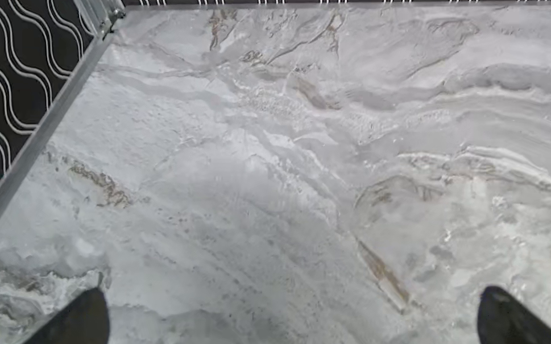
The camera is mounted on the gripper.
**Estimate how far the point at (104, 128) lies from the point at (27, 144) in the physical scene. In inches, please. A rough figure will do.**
around 5 inches

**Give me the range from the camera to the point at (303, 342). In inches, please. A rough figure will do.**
around 10 inches

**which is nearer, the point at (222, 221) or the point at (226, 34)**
the point at (222, 221)

